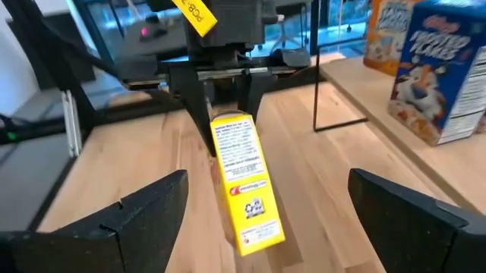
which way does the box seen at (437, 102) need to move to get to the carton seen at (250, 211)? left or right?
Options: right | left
left
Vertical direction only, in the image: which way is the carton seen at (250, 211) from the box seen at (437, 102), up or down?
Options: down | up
down
